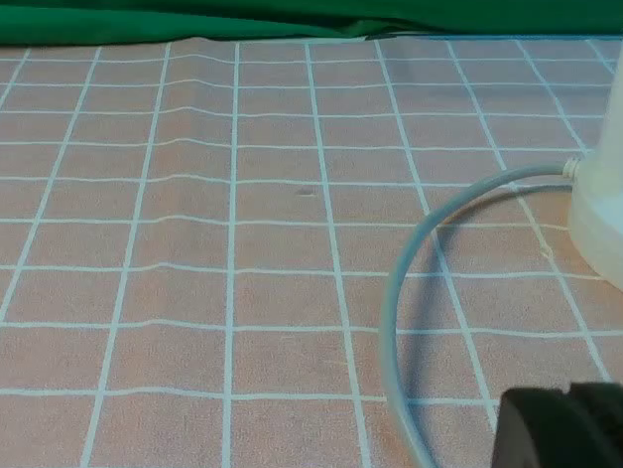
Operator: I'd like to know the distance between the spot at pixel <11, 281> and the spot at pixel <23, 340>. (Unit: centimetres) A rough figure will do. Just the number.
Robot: 4
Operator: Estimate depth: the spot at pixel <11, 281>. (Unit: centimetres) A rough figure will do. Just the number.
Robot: 39
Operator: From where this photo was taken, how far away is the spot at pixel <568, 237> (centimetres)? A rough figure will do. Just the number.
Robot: 44
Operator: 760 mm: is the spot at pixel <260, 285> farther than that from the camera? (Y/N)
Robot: N
